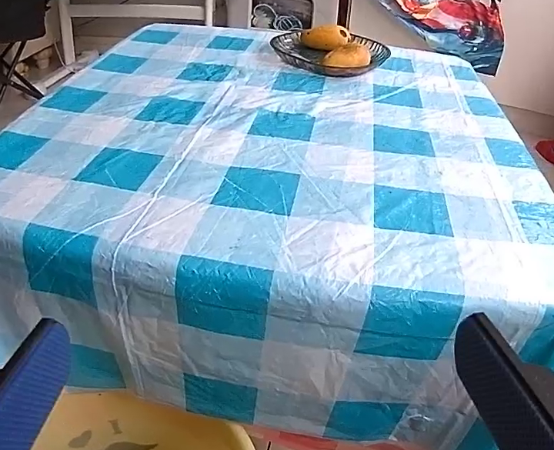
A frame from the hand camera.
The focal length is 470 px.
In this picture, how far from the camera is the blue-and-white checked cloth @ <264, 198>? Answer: ~32.7 cm
